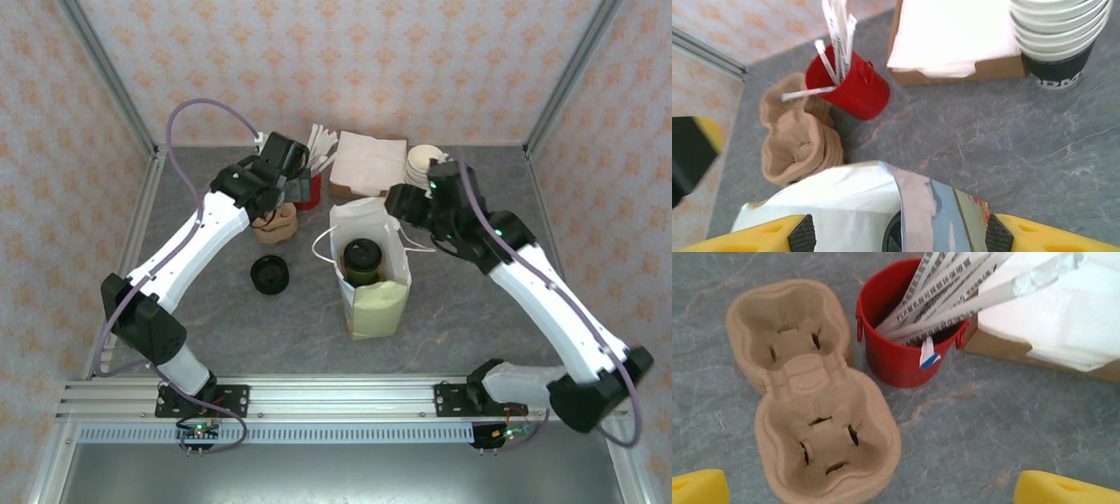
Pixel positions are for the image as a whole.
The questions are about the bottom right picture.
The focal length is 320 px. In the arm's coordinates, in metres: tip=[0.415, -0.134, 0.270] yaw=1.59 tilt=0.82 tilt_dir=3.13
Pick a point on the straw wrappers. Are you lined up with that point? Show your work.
Straw wrappers: at (966, 256)
Going straight down, the gripper lands at: (866, 488)
Error right in the image ≈ 0.080 m
Error up in the image ≈ 0.174 m
Image right, in the arm's axes = (cos(yaw), sin(yaw)) = (cos(1.59), sin(1.59)) = (-0.019, 1.000)
Image up, in the arm's axes = (-sin(yaw), cos(yaw)) = (-1.000, -0.019)
Move = error right × image right + error up × image up = 0.080 × (-0.019, 1.000) + 0.174 × (-1.000, -0.019) = (-0.176, 0.077) m
Goal = tip + move = (0.415, -0.134) + (-0.176, 0.077) = (0.239, -0.057) m
Length of the move = √((-0.176)² + 0.077²) = 0.192 m
Lined up (within 0.02 m)? 0.192 ≥ 0.02, so no
